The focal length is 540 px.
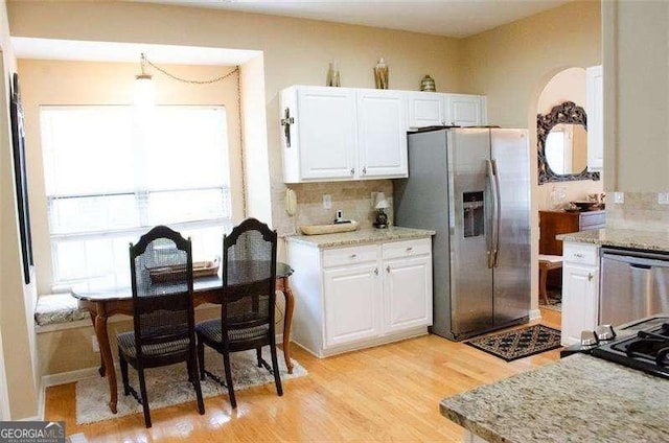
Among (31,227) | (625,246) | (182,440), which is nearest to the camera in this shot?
(182,440)

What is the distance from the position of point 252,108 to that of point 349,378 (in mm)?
2423

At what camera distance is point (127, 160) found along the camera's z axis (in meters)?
4.51

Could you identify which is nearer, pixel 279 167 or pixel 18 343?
pixel 18 343

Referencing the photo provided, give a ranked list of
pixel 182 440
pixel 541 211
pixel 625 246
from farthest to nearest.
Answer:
1. pixel 541 211
2. pixel 625 246
3. pixel 182 440

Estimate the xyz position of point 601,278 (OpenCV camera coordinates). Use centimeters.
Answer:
(185, 39, 372)

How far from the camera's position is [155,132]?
4.60m

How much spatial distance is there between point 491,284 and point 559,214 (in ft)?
5.94

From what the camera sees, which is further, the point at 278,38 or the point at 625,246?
the point at 278,38

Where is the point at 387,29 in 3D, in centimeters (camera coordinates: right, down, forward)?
(49, -177, 494)

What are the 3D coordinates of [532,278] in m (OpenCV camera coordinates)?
(1.85, 0.53, 5.00)

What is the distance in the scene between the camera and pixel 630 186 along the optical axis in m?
0.77

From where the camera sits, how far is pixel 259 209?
4723 mm

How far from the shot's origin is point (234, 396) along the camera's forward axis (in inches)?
134

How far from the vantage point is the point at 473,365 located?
12.8 ft

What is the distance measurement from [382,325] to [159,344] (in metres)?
1.84

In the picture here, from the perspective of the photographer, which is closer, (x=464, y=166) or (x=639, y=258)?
(x=639, y=258)

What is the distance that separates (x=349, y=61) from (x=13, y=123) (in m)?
2.72

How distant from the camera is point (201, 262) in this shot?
3701mm

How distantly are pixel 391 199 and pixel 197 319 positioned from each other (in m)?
2.06

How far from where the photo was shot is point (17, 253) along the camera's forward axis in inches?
121

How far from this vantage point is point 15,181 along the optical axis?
315 centimetres

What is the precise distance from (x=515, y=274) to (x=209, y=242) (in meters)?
2.76
